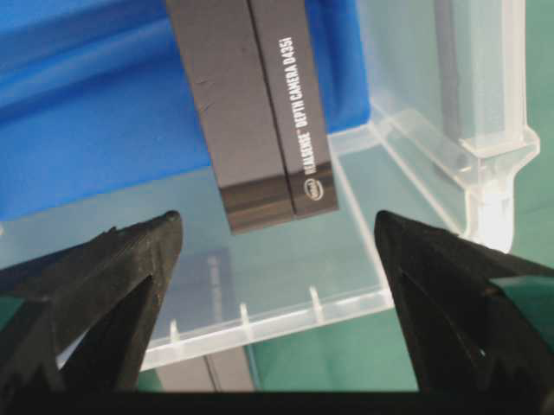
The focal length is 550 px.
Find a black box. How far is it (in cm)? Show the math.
Location: (260, 104)
Opposite edges: (198, 118), (317, 89)
Apparent size = sqrt((317 - 198)^2 + (118 - 89)^2) = 122 px
Actual size ≈ 5.1 cm
Depth = focal length * actual size / apparent size = 550 * 5.1 / 122 = 23.0 cm
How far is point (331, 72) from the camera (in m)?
0.310
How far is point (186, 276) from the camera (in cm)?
25.9
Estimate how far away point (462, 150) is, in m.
0.224
